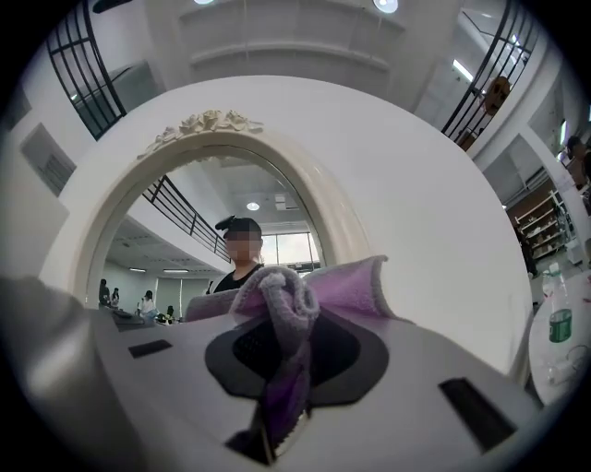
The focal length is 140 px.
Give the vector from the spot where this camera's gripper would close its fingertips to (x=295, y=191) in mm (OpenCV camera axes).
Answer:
(3, -114, 84)

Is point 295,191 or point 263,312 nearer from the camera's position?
point 263,312

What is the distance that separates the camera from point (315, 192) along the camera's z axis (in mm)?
154

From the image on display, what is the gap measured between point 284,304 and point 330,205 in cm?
10.9

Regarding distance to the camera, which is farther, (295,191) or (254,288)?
(295,191)

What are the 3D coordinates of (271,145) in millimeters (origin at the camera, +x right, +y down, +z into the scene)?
(-42, -140, 194)

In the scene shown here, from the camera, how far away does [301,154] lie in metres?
0.183

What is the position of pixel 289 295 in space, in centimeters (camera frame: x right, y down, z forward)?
(-0.6, 3.9, 8.5)

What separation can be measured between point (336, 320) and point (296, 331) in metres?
0.026

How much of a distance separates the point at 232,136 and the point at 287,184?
0.519ft

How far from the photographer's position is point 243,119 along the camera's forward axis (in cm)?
21.9

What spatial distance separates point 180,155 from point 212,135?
0.317 ft

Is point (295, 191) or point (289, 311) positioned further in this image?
point (295, 191)

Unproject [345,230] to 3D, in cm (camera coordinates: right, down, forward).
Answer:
(4.6, -0.5, 13.4)

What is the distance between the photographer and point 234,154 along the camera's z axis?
250 millimetres

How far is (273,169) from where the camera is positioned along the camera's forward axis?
220mm

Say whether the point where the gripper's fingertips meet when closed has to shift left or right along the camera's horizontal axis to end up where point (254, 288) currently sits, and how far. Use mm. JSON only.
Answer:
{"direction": "left", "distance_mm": 23}

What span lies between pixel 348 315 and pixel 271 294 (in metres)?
0.050

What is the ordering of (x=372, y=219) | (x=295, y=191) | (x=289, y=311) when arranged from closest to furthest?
(x=289, y=311) < (x=372, y=219) < (x=295, y=191)

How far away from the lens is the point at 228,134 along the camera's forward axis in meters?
0.220

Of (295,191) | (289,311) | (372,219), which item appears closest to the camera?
(289,311)

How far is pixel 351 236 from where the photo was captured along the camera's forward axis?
0.431ft

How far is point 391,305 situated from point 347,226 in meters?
0.086

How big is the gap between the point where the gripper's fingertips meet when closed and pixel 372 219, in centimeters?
11.7

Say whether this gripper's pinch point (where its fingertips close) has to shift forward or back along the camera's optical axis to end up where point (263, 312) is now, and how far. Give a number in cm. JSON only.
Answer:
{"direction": "back", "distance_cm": 2.3}

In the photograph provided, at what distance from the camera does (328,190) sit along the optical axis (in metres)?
0.155

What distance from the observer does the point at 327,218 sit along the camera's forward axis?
13.9cm
